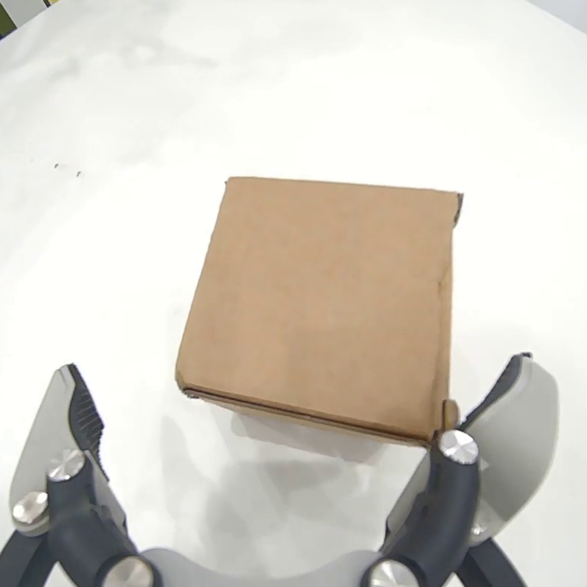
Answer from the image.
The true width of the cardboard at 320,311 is 8 cm.
